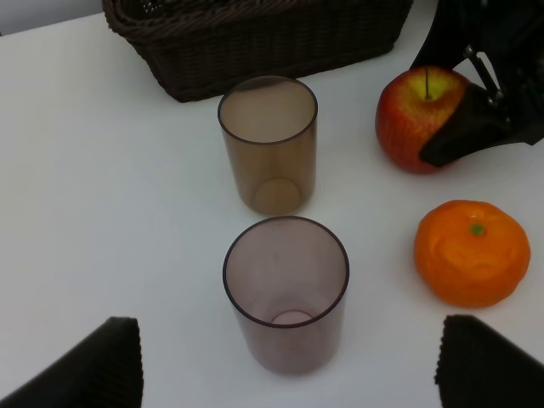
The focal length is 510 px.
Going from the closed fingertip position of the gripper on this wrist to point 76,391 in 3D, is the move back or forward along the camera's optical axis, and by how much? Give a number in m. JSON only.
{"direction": "back", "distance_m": 0.035}

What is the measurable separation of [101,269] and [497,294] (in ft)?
0.928

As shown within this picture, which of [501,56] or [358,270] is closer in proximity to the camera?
[501,56]

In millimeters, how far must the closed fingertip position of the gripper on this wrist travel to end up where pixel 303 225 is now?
181

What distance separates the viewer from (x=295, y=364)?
0.317m

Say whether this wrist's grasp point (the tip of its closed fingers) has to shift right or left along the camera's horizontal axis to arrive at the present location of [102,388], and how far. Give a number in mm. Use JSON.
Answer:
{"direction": "left", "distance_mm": 37}

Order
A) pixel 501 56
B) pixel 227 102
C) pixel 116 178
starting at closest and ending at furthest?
pixel 501 56, pixel 227 102, pixel 116 178

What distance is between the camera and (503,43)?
31.1cm

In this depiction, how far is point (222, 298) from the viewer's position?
1.245 ft

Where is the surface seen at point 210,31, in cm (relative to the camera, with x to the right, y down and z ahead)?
(-5.5, -14.7, 43.1)

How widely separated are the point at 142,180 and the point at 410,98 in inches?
9.17

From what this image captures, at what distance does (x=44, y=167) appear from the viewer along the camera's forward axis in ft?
1.509

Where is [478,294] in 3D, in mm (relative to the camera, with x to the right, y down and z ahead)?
(129, 56, 332)

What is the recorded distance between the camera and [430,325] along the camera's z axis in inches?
14.15

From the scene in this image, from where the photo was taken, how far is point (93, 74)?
534mm

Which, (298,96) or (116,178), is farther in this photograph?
(116,178)

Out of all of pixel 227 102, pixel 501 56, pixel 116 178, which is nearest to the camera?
pixel 501 56

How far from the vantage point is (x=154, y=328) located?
0.367 meters

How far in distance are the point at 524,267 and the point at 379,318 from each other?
10.0 cm

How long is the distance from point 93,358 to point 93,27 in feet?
1.838

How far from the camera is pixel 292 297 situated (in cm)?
35.8

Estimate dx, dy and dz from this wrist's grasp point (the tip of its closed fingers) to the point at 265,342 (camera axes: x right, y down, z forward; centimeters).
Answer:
(-1.0, 4.5, 16.4)

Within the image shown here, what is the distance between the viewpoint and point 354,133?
18.71 inches

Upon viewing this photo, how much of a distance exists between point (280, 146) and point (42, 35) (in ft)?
1.256

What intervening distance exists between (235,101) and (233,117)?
0.012m

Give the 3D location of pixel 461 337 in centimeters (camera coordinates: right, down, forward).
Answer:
(3.9, 2.7, 10.9)

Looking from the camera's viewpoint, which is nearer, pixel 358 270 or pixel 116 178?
pixel 358 270
